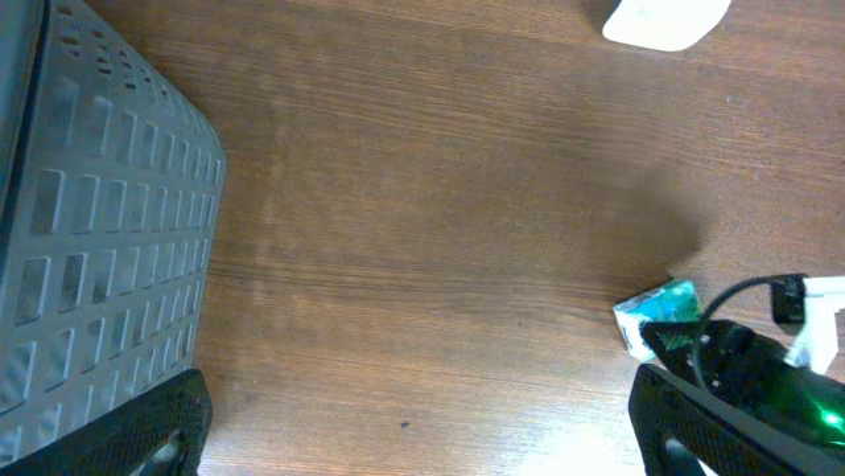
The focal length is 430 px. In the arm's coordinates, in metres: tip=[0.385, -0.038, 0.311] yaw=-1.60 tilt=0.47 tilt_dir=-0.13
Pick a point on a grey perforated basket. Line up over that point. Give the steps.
Grey perforated basket: at (115, 183)
Spot straight below the gripper: (406, 276)
Error right in the picture: about -0.154 m
Error up in the picture: about 0.062 m
Picture right, in the arm's axes = (cos(yaw), sin(yaw)) = (cos(-1.60), sin(-1.60)) = (-0.029, -1.000)
Picture up, in the arm's axes = (-sin(yaw), cos(yaw)) = (1.000, -0.029)
Move = error right * picture right + error up * picture up = -0.154 * (-0.029, -1.000) + 0.062 * (1.000, -0.029) = (0.066, 0.152) m
Target = tip + move = (0.385, -0.038) + (0.066, 0.152) = (0.451, 0.114) m
Length of the move = sqrt(0.066^2 + 0.152^2) = 0.166 m
Lined up already (within 0.02 m)? 0.166 >= 0.02, so no
